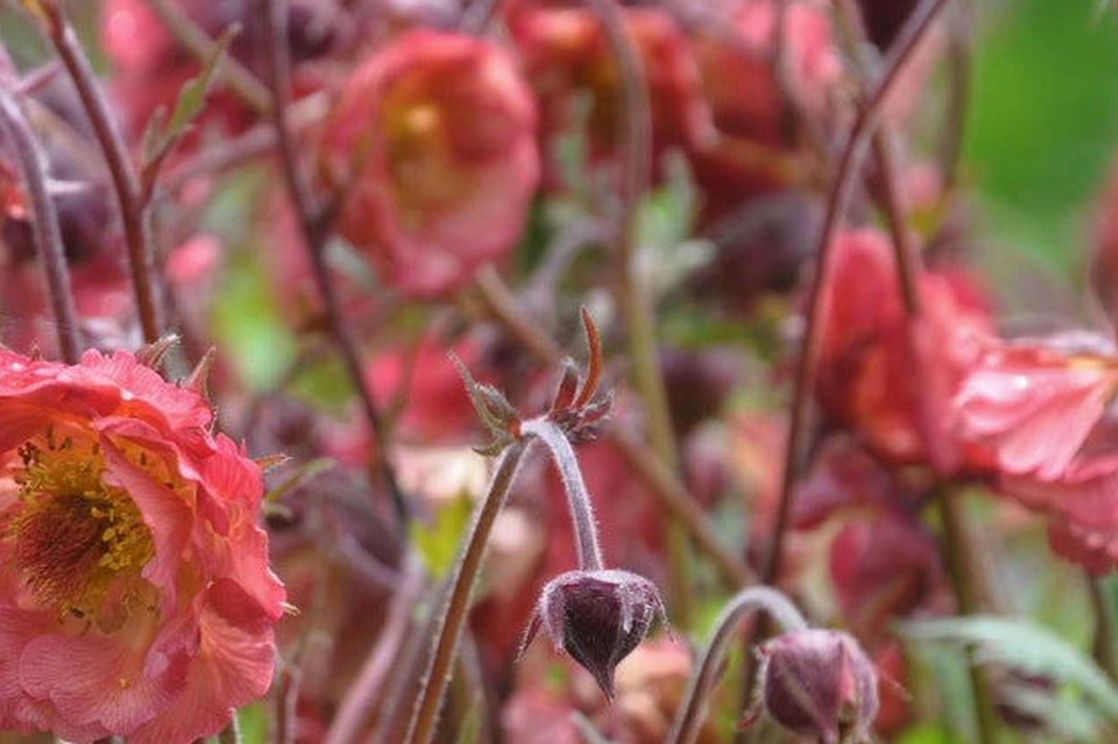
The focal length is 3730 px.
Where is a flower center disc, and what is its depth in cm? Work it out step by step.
Pixel: (71, 528)
Edges: (50, 434), (100, 615)
Span in the image = sqrt((100 - 50)^2 + (615 - 434)^2) = 188 px
Real span: about 1.5 cm
Distance = focal length * real span / span in the image = 3730 * 1.5 / 188 = 29.8 cm
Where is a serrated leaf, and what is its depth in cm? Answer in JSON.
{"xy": [1046, 668], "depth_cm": 34.3}
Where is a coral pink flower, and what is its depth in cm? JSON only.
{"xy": [80, 548], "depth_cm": 30.1}
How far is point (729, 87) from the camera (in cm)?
45.1
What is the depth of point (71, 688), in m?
0.28
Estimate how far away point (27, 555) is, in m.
0.30
